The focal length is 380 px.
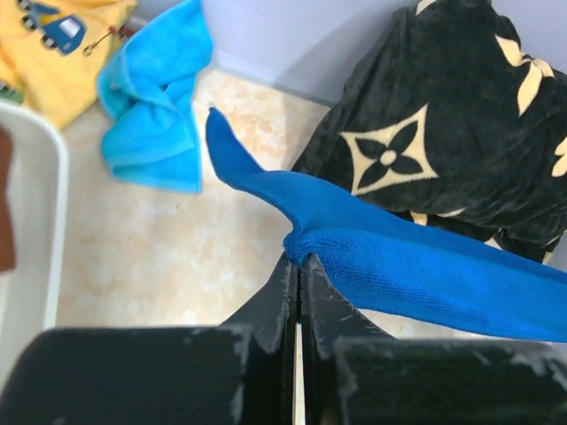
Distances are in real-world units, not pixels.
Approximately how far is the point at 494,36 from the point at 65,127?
577mm

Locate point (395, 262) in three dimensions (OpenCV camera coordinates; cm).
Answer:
(5.2, 2.3, 17.5)

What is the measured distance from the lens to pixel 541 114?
0.539m

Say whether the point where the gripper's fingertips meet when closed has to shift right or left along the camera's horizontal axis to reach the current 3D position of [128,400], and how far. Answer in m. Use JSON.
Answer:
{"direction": "left", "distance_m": 0.019}

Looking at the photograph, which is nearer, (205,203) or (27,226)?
(27,226)

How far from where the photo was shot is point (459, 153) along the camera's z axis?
0.537 metres

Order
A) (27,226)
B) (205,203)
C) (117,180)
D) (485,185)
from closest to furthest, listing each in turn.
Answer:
(27,226) → (117,180) → (205,203) → (485,185)

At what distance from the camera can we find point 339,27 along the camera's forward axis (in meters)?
0.597

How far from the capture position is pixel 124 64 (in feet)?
1.569

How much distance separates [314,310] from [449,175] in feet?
1.743

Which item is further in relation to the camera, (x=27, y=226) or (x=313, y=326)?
(x=27, y=226)

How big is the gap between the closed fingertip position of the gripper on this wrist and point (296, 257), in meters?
0.009

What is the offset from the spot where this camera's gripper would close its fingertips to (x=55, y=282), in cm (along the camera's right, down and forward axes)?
(-20.9, 4.2, 19.7)

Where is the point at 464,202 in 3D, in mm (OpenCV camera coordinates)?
(294, -17, 606)

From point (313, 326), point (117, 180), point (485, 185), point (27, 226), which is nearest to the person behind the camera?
point (313, 326)

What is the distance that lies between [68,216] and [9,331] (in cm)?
13.2

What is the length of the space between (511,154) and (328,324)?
0.592m

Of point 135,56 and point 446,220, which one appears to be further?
point 446,220

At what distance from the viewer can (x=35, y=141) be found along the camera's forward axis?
1.348 feet

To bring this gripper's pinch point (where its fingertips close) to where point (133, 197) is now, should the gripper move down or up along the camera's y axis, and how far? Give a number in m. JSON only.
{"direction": "up", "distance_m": 0.038}

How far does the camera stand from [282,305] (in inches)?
3.64

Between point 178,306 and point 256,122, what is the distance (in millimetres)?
316

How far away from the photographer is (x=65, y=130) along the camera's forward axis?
0.485 m

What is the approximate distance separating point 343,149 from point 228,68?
0.828 feet

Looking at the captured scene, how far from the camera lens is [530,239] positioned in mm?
764

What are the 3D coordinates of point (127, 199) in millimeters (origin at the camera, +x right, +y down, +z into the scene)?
(-195, -16, 486)

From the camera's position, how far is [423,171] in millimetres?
546
